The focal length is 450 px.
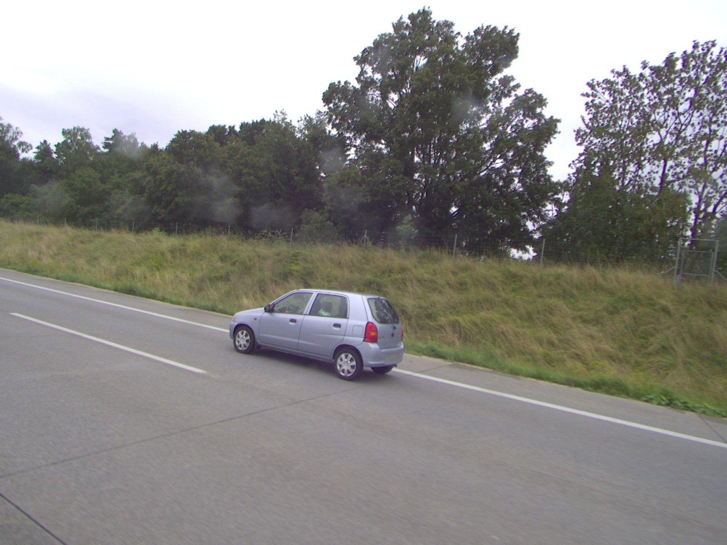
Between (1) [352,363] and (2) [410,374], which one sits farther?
(1) [352,363]

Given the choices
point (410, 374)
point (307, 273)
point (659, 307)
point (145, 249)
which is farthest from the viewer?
point (145, 249)

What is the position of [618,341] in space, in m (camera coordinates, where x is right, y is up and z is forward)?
(8.17, -2.15, 14.88)

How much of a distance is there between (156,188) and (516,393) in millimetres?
39259

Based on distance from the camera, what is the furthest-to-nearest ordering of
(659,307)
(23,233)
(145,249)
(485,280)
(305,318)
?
(23,233), (145,249), (485,280), (659,307), (305,318)

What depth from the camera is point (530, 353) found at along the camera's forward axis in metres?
14.9

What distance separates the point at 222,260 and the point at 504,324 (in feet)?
51.7

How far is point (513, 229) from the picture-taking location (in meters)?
29.0

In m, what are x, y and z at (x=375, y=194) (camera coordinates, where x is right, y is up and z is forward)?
(0.71, 4.62, 27.74)

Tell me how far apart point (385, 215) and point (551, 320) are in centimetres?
1606

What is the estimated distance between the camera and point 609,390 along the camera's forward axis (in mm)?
10613

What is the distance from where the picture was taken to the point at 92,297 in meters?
15.3

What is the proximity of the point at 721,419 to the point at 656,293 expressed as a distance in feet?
28.0

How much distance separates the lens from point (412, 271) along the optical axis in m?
20.0

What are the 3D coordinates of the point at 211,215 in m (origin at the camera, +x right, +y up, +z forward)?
(-13.57, 4.92, 39.44)

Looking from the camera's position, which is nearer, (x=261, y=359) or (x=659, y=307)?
(x=261, y=359)

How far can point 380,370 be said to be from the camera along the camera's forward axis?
23.5 ft

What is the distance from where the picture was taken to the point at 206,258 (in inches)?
1024

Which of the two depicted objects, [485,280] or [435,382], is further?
[485,280]

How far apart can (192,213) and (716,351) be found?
37.5 meters

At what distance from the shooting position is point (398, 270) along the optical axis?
2053 centimetres

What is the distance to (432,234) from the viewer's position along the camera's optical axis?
27.5m

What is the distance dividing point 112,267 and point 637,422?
28.0 metres
